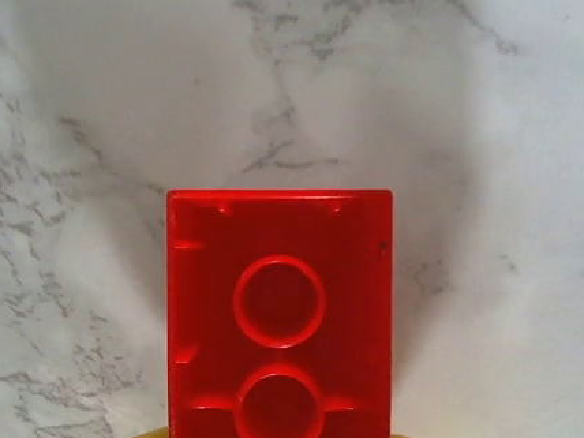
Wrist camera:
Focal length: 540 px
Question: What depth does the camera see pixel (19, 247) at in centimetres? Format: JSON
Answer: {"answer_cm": 10.4}

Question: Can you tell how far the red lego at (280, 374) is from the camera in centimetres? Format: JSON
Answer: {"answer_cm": 7.1}

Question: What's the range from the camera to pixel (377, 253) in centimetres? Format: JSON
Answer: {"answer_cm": 7.5}

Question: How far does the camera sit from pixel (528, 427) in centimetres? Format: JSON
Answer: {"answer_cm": 9.7}

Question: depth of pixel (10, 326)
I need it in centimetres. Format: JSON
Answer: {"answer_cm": 10.3}

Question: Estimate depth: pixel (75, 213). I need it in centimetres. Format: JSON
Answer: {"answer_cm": 10.4}

